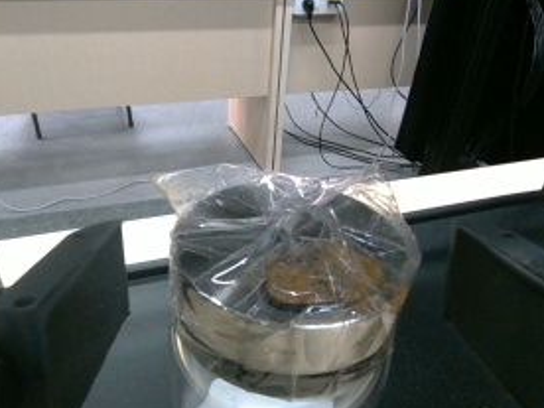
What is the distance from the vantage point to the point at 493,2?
1.109 meters

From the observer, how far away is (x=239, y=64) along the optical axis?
4.728ft

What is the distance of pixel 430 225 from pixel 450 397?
13.3cm

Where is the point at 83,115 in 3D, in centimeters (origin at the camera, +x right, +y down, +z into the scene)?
(-96.7, -45.5, 215.3)

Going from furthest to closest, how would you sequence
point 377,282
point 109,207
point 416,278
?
point 109,207 > point 416,278 > point 377,282

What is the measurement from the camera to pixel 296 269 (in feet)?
0.270

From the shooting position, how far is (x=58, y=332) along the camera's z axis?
0.216 feet

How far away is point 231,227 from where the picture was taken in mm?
92

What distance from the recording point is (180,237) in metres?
0.092

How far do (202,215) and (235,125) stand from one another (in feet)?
6.528

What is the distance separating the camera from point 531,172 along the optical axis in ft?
1.345

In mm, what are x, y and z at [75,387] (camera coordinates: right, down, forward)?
(-35, 33, 74)

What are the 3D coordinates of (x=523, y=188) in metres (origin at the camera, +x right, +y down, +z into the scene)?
(0.217, -0.013, 0.381)

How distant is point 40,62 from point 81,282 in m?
1.365

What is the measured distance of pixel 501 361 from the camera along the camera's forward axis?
0.276 ft

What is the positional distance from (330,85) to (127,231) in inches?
56.08

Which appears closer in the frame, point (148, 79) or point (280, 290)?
point (280, 290)

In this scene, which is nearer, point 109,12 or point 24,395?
point 24,395

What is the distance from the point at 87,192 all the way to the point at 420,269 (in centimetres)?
150.2

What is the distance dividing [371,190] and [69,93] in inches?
54.20

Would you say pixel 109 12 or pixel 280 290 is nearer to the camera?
pixel 280 290

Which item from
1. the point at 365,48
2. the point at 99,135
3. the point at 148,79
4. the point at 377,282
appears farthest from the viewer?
the point at 99,135

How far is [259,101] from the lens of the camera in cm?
166.6
